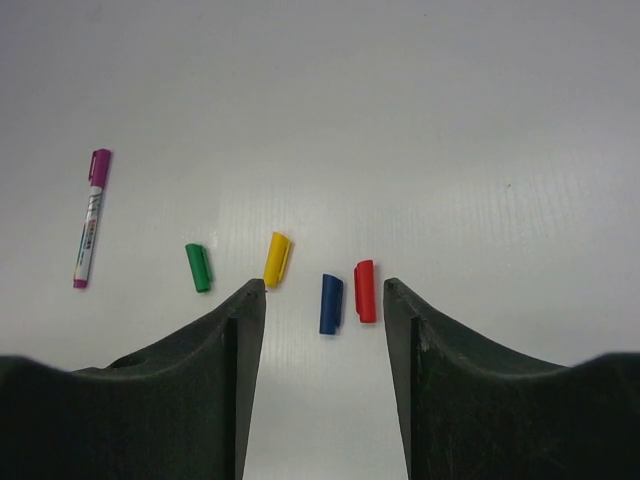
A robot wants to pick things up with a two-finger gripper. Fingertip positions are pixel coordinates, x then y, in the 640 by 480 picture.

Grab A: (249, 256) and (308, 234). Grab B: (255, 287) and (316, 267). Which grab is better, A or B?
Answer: A

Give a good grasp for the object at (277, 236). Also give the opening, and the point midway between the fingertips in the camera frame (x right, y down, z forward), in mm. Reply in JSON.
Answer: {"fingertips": [[258, 255], [297, 263]], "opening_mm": 34, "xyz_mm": [-37, 11, 299]}

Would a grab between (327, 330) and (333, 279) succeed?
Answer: No

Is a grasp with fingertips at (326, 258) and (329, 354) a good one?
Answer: Yes

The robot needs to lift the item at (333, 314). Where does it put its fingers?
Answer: [[327, 349], [333, 262]]

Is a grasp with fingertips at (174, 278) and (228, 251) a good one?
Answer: Yes

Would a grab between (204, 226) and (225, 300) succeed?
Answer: No

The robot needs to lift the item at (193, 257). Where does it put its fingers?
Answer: [[184, 276], [218, 260]]

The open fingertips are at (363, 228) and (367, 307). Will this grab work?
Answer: No

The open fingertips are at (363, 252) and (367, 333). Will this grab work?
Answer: Yes

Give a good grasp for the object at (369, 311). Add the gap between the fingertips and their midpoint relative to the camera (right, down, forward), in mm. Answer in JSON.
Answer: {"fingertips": [[365, 236], [368, 352]], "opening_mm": 80, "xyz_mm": [28, 32, 270]}

